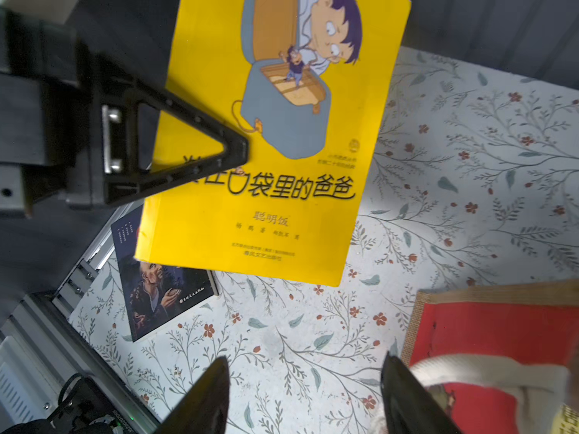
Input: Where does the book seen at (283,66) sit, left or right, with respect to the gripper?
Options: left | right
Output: left
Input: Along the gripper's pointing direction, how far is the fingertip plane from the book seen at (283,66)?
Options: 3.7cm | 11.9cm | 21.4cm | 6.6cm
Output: 11.9cm
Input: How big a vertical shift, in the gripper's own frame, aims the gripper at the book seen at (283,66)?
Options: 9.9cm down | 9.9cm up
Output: 9.9cm up
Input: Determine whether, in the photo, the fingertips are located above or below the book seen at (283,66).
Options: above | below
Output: below
